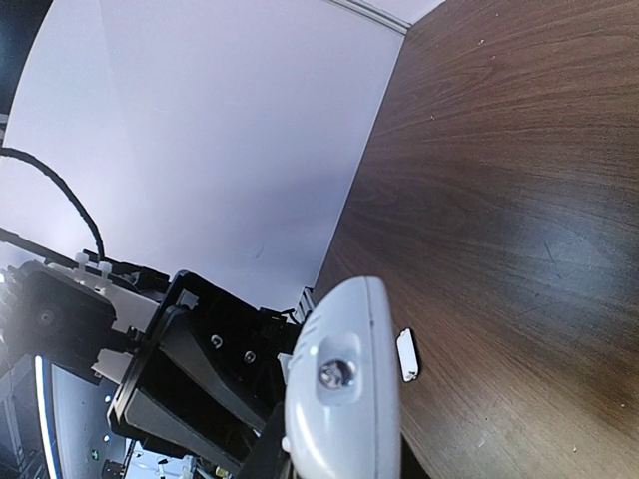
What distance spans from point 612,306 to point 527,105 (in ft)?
0.716

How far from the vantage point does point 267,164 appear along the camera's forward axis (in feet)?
2.504

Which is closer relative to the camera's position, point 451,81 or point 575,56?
point 575,56

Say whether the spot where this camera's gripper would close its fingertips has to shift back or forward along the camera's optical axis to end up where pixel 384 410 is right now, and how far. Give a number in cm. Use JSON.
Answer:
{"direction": "back", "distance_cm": 4.6}

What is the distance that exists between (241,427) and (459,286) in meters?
0.254

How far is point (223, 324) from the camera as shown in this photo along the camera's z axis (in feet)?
0.585

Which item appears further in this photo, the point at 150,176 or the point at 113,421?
the point at 150,176

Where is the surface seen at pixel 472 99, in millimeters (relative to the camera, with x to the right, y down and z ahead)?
(190, -177, 381)

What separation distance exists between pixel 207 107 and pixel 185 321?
0.692 m

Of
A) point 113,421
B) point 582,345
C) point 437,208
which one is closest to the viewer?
point 113,421

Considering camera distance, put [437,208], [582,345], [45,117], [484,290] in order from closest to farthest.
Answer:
1. [582,345]
2. [484,290]
3. [437,208]
4. [45,117]

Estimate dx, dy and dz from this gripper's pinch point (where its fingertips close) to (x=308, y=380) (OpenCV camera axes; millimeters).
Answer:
(-4, -32, -42)

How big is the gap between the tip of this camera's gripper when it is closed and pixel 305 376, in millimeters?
52

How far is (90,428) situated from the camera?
4.082 m

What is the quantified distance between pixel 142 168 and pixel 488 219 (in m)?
0.727

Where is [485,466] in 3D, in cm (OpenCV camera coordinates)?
(12.7, 18.0, 20.3)

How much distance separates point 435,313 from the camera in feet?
1.120

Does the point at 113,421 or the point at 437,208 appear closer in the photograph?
the point at 113,421

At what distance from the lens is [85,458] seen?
11.718 ft

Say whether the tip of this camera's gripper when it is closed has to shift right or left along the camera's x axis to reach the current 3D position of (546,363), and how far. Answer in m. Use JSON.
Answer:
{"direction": "right", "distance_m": 0.157}

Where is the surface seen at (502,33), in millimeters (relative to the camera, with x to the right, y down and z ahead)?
(231, -265, 342)

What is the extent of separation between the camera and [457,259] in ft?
1.097

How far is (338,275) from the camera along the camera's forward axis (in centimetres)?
65.6

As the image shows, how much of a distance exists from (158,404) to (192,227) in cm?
69.0

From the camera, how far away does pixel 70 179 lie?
0.670 meters

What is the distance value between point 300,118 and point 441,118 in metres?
0.395

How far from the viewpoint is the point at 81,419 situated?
3.859 metres
